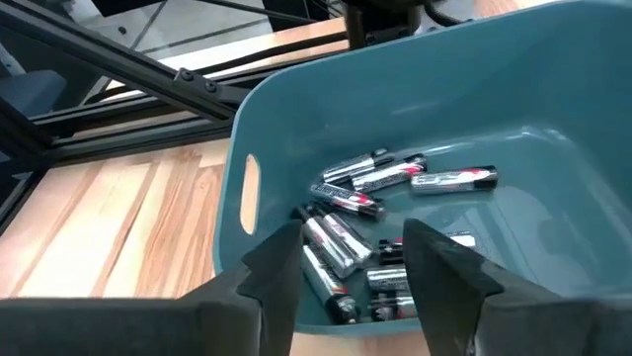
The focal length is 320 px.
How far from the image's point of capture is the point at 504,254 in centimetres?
17.3

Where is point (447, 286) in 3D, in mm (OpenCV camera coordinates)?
(30, 24, 74)

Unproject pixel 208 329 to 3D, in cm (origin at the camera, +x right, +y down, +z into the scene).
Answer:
(-1.4, 1.9, 4.1)

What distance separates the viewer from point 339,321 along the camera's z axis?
0.539 ft

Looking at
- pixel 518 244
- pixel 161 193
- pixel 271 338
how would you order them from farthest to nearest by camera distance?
pixel 161 193 > pixel 518 244 > pixel 271 338

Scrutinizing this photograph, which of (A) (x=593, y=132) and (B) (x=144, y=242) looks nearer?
(A) (x=593, y=132)

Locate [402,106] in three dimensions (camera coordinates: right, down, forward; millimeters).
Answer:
(53, -48, 205)

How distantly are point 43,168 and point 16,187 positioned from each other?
2.9 centimetres

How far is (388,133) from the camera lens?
21.8 centimetres

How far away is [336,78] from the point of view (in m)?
0.19

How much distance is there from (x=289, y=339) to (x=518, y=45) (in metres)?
0.19

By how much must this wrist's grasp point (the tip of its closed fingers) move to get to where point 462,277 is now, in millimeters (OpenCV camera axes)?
(19, 2, -42)

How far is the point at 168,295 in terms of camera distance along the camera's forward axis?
21.4 cm

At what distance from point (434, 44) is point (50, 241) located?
34.2 cm

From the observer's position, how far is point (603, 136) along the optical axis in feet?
0.56

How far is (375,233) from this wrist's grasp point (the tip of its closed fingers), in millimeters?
91

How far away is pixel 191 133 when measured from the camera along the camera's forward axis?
305mm

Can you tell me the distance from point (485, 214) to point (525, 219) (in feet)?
0.07

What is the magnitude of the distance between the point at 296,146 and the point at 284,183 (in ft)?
0.09

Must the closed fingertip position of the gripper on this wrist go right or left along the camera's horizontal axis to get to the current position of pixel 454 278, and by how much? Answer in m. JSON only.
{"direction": "right", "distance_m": 0.019}

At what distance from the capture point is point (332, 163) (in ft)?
0.75

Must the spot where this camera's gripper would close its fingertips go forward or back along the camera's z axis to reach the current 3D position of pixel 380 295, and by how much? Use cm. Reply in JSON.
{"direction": "forward", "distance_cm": 6.0}

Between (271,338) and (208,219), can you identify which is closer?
(271,338)

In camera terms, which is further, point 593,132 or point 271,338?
point 593,132

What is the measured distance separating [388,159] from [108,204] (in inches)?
9.99

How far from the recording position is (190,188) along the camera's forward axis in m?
0.28

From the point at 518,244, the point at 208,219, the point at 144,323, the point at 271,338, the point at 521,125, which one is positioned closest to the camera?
the point at 144,323
